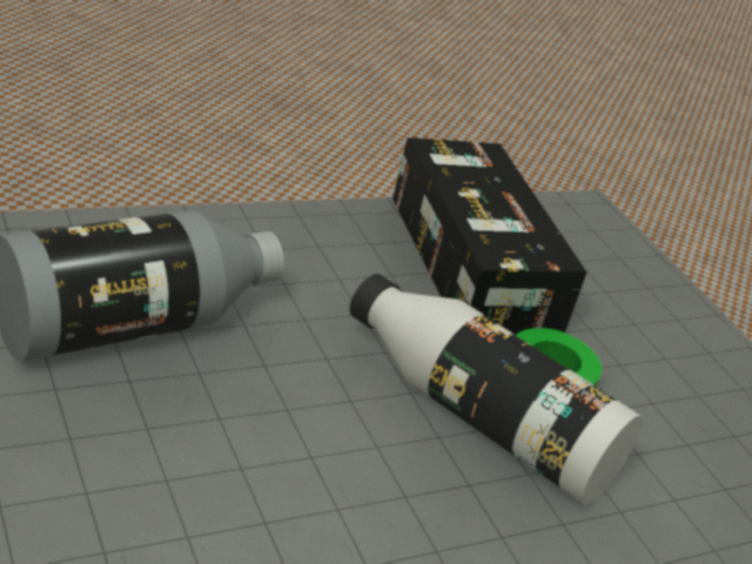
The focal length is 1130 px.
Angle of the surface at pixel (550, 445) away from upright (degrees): 14
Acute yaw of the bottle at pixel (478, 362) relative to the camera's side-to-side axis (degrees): 41
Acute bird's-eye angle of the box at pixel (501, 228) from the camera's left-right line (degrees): 75
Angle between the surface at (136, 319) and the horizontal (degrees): 87
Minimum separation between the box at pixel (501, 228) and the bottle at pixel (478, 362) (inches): 1
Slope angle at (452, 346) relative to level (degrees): 44
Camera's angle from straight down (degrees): 57
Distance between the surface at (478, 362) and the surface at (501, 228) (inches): 6
